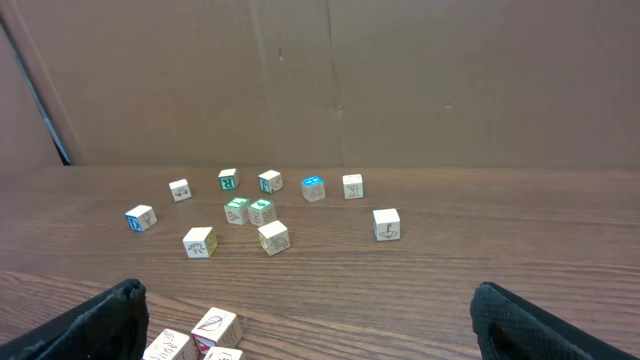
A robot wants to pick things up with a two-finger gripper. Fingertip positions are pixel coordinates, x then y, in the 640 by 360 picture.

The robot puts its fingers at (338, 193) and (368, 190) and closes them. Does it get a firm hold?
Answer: Yes

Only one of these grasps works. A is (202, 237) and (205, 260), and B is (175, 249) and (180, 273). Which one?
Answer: A

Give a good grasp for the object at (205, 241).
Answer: [[181, 247], [221, 253]]

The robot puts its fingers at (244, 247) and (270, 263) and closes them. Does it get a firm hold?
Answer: No

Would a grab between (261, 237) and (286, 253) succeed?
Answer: Yes

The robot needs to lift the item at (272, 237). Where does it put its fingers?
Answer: [[257, 251], [292, 235]]

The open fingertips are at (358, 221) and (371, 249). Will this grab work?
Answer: No

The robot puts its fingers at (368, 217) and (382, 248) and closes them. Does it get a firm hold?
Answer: Yes

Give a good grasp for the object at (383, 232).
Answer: [[366, 232], [406, 228]]

